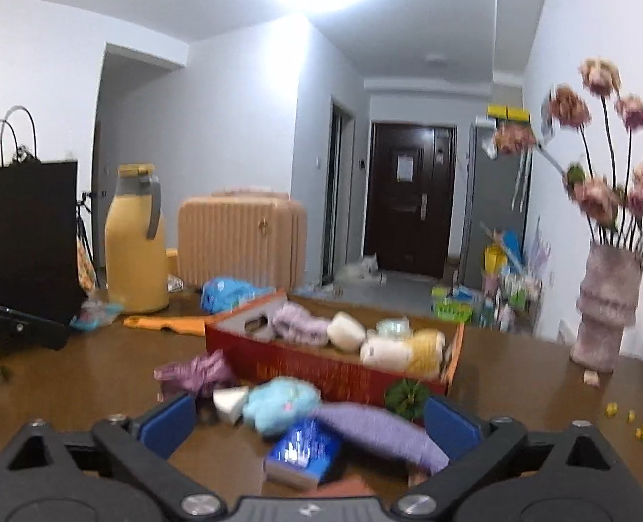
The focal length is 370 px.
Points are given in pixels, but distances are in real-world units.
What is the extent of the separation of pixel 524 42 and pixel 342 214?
9.291 ft

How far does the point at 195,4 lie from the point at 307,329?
10.669 feet

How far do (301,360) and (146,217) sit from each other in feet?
1.553

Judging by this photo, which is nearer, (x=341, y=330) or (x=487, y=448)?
(x=487, y=448)

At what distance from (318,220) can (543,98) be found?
2444 mm

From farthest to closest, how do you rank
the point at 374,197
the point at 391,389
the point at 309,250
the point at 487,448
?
the point at 374,197 > the point at 309,250 > the point at 391,389 > the point at 487,448

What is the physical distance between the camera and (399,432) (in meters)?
0.308

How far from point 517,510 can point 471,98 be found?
17.119 ft

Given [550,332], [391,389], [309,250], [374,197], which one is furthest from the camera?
[374,197]

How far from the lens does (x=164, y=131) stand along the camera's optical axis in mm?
3504

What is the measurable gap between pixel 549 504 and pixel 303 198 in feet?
11.066

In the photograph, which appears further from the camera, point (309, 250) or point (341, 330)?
point (309, 250)

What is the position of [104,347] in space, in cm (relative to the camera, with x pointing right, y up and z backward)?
(-36.5, -13.5, -52.8)

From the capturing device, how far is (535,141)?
50.0 centimetres

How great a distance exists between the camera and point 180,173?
3471mm

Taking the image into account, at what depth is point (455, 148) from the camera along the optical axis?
4.530 m

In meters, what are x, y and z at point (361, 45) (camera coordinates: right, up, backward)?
(0.436, 2.369, -3.506)

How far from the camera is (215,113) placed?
10.645 ft

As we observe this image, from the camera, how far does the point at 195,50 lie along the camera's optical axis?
3264 mm

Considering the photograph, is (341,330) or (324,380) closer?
(324,380)

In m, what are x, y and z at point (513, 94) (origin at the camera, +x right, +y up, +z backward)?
(1.969, 1.795, -3.159)

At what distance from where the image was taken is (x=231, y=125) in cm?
319.6

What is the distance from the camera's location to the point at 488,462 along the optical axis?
6.6 centimetres
